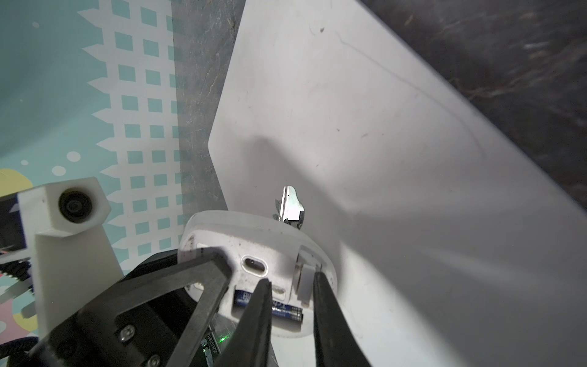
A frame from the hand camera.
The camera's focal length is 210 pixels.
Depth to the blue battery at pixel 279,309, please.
11.6 cm, roughly.
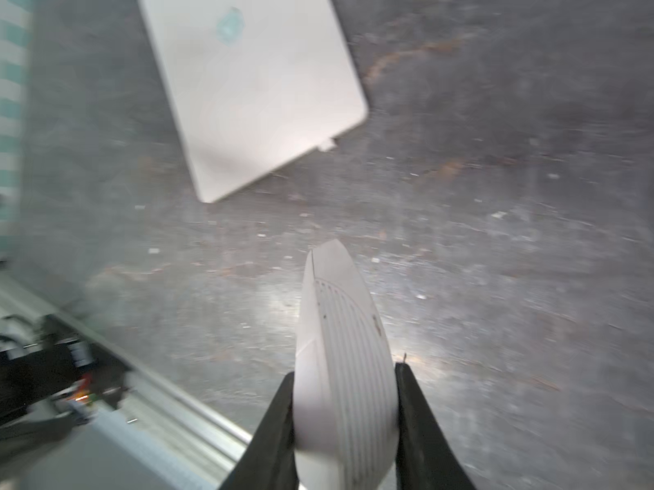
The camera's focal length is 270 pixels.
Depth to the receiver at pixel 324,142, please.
27.7 cm, roughly.
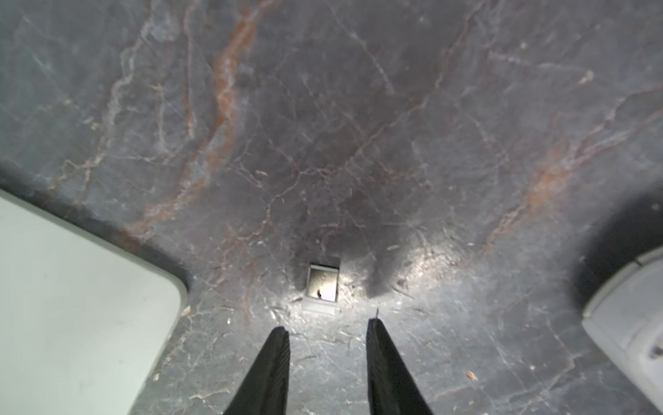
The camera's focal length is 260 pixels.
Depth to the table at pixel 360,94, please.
8.7 cm, roughly.
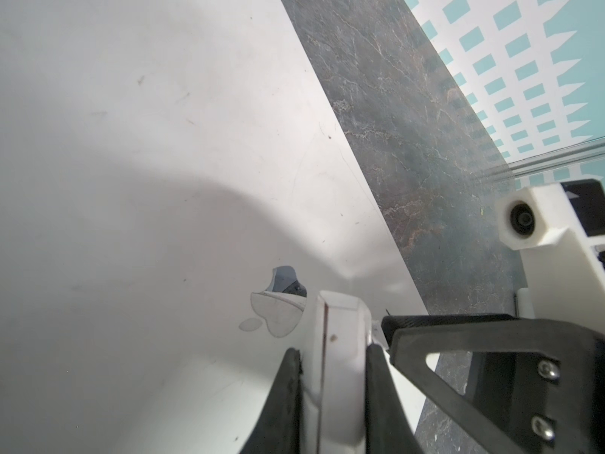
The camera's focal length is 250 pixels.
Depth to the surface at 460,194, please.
35.3 cm, roughly.
